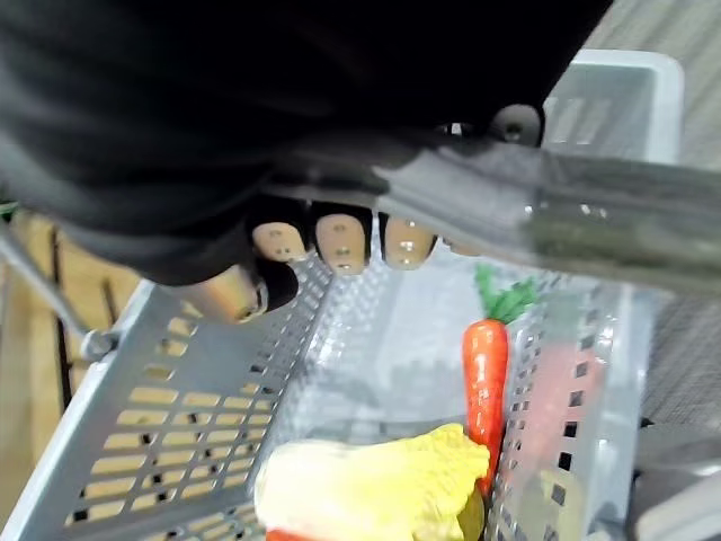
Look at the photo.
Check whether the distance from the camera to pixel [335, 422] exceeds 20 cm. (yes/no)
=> yes
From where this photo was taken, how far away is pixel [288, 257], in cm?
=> 9.4 cm
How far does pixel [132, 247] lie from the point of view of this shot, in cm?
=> 6.5 cm
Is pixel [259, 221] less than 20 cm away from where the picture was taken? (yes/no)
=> yes
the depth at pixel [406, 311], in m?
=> 0.351 m
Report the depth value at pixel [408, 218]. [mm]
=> 71 mm
